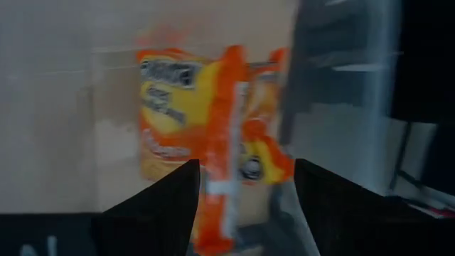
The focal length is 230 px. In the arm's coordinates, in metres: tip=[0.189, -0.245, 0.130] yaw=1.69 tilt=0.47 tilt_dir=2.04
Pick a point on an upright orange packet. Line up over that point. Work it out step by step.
Upright orange packet: pixel (222, 153)
Going straight down, the gripper lands at: (231, 158)
Error right in the image ≈ -0.005 m
Error up in the image ≈ 0.003 m
Image right, in the arm's axes = (cos(yaw), sin(yaw)) = (cos(1.69), sin(1.69)) = (-0.119, 0.993)
Image up, in the arm's axes = (-sin(yaw), cos(yaw)) = (-0.993, -0.119)
Move = error right · image right + error up · image up = -0.005 · (-0.119, 0.993) + 0.003 · (-0.993, -0.119) = (-0.002, -0.005) m
Goal = tip + move = (0.189, -0.245) + (-0.002, -0.005) = (0.187, -0.250) m
Distance to move = √((-0.002)² + (-0.005)²) = 0.005 m
Lined up before the move (within 0.02 m)? 0.005 < 0.02, so yes
